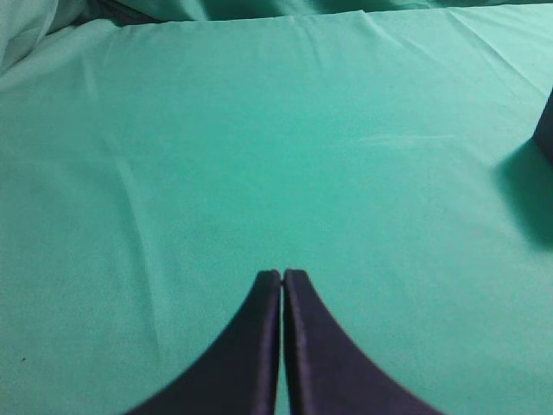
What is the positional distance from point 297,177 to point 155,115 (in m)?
0.175

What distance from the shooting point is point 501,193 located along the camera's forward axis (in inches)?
13.18

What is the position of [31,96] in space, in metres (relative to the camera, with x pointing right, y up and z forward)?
(-0.266, 0.105, 0.466)

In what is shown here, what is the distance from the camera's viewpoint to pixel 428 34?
0.545m

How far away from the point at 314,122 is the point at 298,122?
0.015 m

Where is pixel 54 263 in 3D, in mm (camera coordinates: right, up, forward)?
(-158, -50, 305)

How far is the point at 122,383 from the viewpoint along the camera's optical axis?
0.241m

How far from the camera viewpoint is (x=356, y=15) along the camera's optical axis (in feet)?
1.940

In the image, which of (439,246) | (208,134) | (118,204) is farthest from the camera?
(208,134)

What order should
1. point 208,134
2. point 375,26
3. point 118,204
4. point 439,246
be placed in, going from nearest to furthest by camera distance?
point 439,246, point 118,204, point 208,134, point 375,26

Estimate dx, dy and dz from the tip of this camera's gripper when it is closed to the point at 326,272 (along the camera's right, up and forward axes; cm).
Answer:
(3.0, -1.8, 16.4)

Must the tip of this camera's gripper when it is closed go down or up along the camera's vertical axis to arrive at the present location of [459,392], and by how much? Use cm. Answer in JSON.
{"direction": "down", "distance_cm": 6.9}

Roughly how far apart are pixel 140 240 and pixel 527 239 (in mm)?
276

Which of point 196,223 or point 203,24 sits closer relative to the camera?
point 196,223

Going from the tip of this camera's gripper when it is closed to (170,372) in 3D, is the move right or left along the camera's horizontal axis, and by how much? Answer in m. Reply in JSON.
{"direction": "left", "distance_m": 0.063}

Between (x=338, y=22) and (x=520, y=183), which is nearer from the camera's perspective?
(x=520, y=183)

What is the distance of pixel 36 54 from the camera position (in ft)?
1.698

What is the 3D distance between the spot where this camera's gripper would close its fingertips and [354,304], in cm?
15.7

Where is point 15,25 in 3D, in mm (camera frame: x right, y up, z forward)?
(-295, 190, 484)

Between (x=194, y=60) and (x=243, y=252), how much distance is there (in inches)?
12.06

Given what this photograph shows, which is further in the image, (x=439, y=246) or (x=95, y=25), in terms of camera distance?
(x=95, y=25)

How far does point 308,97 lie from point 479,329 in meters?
0.280

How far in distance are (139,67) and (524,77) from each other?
1.432 ft

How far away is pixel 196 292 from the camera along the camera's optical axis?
28.0cm

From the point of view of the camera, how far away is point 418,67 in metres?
0.485

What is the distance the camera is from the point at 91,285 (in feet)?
0.951

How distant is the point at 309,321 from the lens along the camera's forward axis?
3.47 inches
